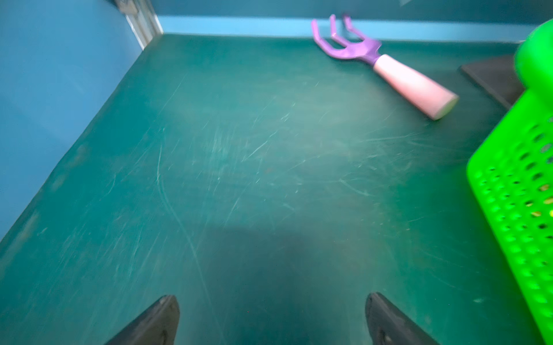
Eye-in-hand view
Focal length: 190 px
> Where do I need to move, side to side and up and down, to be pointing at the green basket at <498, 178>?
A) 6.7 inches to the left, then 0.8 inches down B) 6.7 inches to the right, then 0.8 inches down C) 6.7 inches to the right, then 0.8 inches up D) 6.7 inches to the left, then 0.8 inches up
C
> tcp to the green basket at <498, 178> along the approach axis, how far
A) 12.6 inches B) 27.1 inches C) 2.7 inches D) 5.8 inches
C
